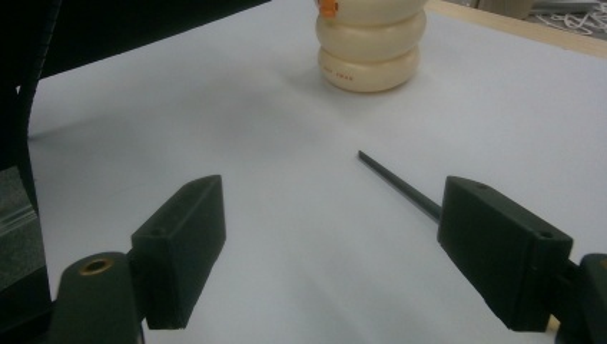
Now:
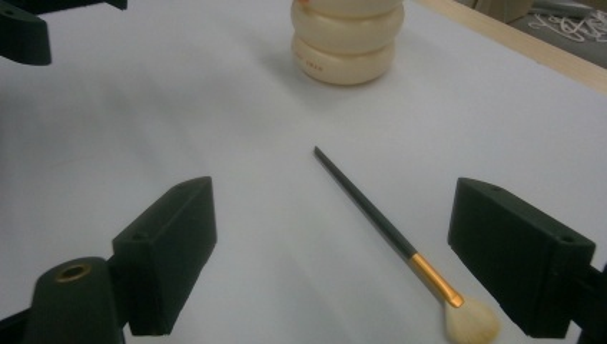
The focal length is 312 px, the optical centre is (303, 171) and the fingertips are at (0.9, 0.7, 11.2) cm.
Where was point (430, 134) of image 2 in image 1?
[469, 128]
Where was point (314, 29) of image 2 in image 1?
[340, 41]
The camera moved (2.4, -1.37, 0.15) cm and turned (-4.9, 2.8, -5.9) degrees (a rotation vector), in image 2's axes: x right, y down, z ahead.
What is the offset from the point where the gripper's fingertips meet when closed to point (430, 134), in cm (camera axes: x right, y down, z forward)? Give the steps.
In image 1: (469, 128)
Lens distortion: small
Corrected for the turn = (469, 128) rotated by (4.9, -2.8, 5.9) degrees = (457, 118)
Parallax in x = 457 - 430 = 27 px
Pixels from centre = 457 - 303 = 154 px
Depth = (focal length * move right - pixels from centre * move ahead) / parallax = (312 * 2.4 - 154 * 0.15) / 27 = (748.8 - 23.1) / 27 = 725.7 / 27 = 26.9 cm
Right of the camera = (x - centre x) * depth / focal length = (430 - 303) * 26.9 / 312 = 10.9 cm
Down from the camera = (y - centre y) * depth / focal length = (134 - 171) * 26.9 / 312 = -3.2 cm
Offset = (right, down, depth) - fingertips = (10.9, -3.2, 26.9) - (0.9, 0.7, 11.2) = (10.0, -3.9, 15.7) cm
Between the fingers? no
